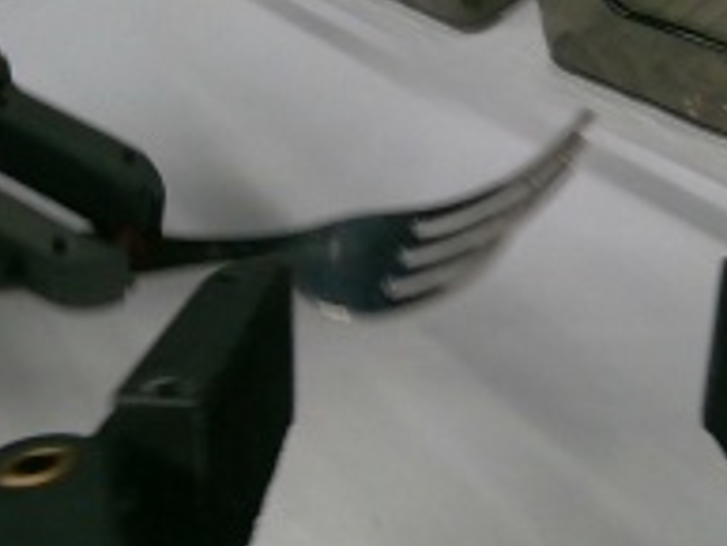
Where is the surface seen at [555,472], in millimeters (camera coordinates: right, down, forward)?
(41, 43, 173)

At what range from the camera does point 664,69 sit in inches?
8.39

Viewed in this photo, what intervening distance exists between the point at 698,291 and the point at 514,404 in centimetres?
5.1

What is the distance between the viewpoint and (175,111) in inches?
12.60

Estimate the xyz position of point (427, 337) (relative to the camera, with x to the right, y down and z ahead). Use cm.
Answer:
(1.7, 1.6, 20.8)

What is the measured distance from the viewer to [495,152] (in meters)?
0.242

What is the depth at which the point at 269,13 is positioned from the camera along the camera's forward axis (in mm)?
344

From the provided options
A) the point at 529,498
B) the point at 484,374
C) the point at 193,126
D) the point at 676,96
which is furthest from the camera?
the point at 193,126

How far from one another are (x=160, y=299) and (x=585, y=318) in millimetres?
129

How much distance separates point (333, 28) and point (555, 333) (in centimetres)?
17.6

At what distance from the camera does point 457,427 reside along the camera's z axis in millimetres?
189

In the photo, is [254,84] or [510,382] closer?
[510,382]

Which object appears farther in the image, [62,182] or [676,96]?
[676,96]

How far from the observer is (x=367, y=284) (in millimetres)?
139

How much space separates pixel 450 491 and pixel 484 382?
0.028m

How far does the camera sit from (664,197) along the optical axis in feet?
0.682

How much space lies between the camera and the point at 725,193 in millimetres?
202

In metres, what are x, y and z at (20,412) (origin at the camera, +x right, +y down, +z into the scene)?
(-0.098, 0.040, 0.244)

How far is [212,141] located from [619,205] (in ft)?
0.496

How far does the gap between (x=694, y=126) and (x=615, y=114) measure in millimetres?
23

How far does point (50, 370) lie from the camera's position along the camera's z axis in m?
0.250

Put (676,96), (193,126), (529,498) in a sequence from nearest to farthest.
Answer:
(529,498)
(676,96)
(193,126)

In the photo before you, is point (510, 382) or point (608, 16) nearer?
point (510, 382)
